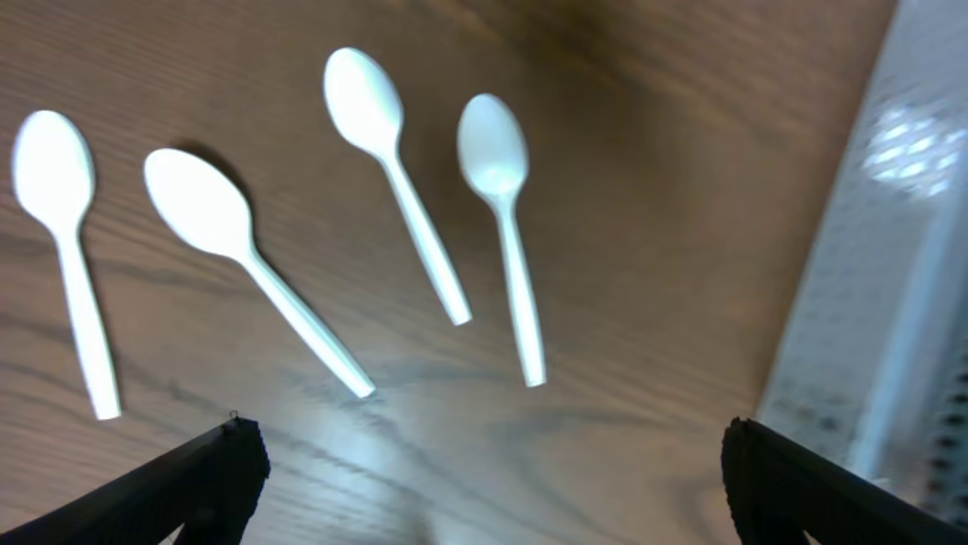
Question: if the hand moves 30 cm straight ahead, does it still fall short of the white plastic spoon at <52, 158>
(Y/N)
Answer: N

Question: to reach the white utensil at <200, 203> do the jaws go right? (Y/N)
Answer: N

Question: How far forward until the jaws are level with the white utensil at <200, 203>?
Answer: 0.181 m

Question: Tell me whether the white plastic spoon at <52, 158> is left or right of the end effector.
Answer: left

